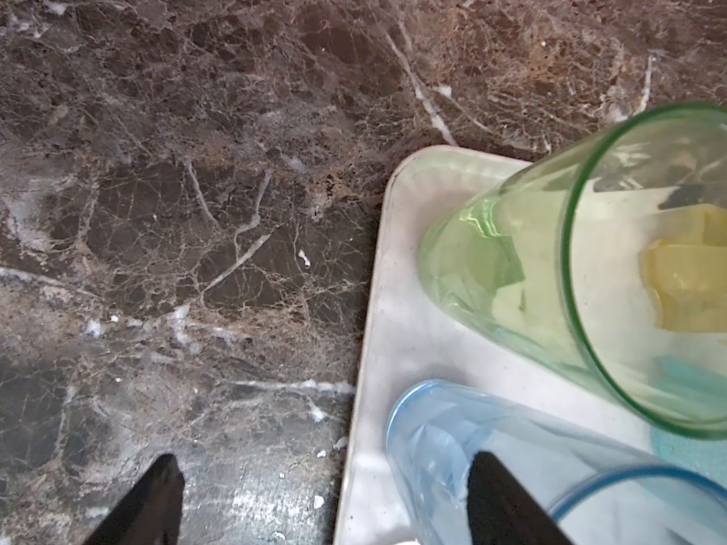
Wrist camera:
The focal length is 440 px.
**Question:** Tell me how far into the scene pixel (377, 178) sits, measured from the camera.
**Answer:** 254 millimetres

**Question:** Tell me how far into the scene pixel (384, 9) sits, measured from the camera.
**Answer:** 253 millimetres

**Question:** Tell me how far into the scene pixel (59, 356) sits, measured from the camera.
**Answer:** 219 millimetres

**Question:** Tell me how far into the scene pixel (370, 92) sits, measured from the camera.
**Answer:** 252 millimetres

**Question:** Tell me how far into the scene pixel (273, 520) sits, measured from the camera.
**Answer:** 245 millimetres

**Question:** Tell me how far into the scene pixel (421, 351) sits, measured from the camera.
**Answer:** 258 millimetres

